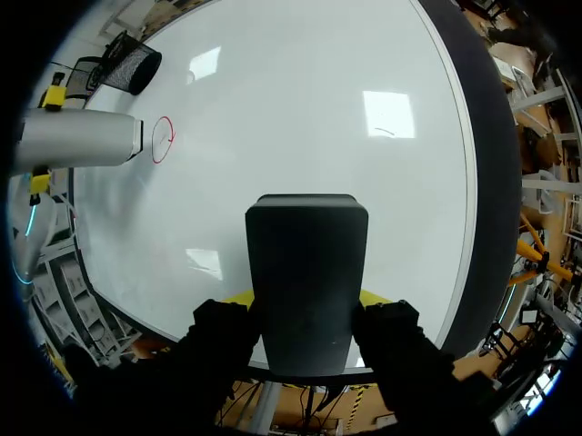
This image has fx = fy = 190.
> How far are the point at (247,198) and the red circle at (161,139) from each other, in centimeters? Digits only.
14.5
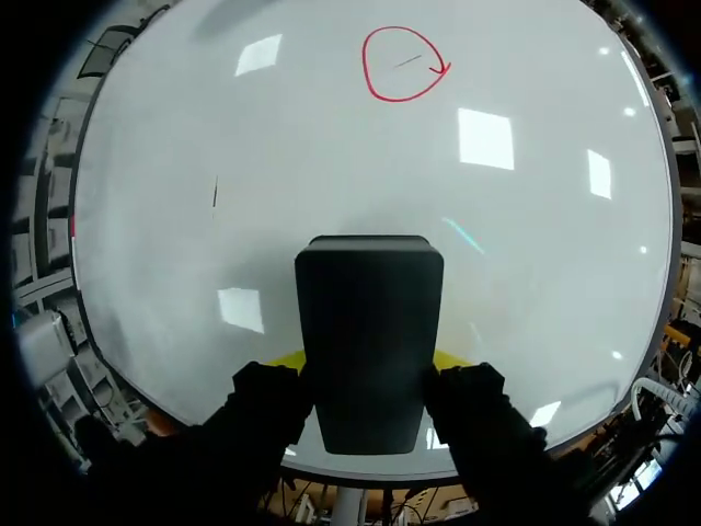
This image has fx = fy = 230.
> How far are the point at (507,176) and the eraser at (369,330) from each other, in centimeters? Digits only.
9.7
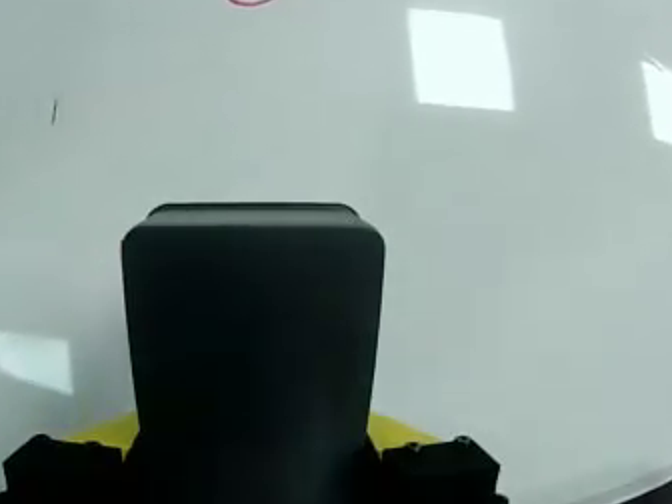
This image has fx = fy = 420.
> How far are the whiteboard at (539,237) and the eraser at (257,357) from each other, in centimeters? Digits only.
16.5
